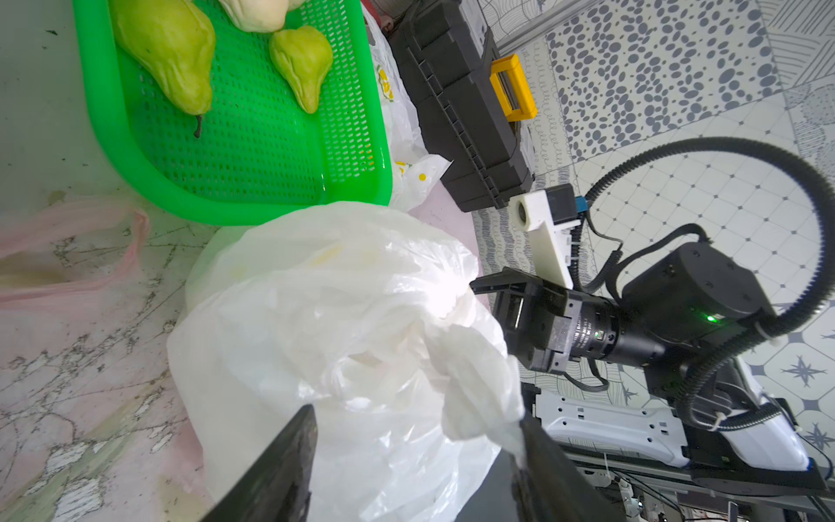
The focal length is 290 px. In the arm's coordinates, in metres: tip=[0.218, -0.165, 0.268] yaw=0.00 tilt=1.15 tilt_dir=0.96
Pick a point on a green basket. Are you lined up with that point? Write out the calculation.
Green basket: at (274, 160)
Spot straight below the gripper: (168, 396)
Error right in the image ≈ 0.041 m
Error up in the image ≈ 0.239 m
Image right, in the arm's axes = (cos(yaw), sin(yaw)) = (cos(0.00), sin(0.00)) = (1.000, 0.000)
Image up, in the arm's axes = (-sin(yaw), cos(yaw)) = (0.000, 1.000)
Move = error right × image right + error up × image up = 0.041 × (1.000, 0.000) + 0.239 × (0.000, 1.000) = (0.041, 0.239) m
New position = tip + move = (0.218, -0.165) + (0.041, 0.239) = (0.259, 0.074) m
Distance to move = √(0.041² + 0.239²) = 0.242 m
Lined up (within 0.02 m)? 0.242 ≥ 0.02, so no
